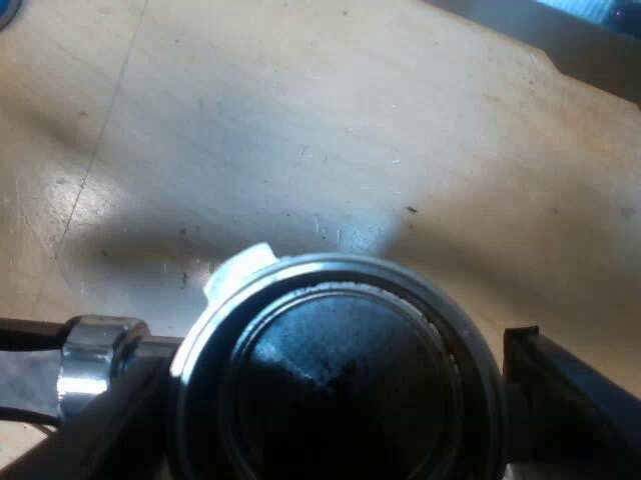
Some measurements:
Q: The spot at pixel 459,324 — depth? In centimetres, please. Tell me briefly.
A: From where the picture was taken, the spot at pixel 459,324 is about 11.2 centimetres away.
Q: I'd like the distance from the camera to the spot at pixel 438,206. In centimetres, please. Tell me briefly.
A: The z-distance from the camera to the spot at pixel 438,206 is 25.9 centimetres.
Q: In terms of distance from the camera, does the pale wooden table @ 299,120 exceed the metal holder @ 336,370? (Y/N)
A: Y
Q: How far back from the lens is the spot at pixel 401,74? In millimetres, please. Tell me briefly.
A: The distance from the camera to the spot at pixel 401,74 is 259 millimetres.
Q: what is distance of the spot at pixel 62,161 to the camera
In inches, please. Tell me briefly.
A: In this image, the depth of the spot at pixel 62,161 is roughly 11.5 inches.
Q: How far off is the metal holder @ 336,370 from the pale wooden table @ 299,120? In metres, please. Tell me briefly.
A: The pale wooden table @ 299,120 and the metal holder @ 336,370 sit about 0.174 metres from each other.
